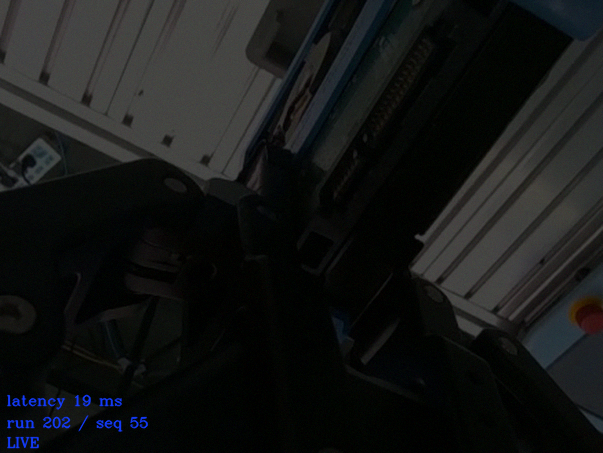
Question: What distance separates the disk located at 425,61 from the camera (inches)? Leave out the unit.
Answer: 4.4

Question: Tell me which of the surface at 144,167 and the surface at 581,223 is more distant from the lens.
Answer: surface at 581,223

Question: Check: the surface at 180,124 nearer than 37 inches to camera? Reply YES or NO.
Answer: YES.

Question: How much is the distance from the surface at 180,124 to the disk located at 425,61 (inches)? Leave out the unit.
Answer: 16.7

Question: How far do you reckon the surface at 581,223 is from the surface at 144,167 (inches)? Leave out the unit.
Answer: 21.7

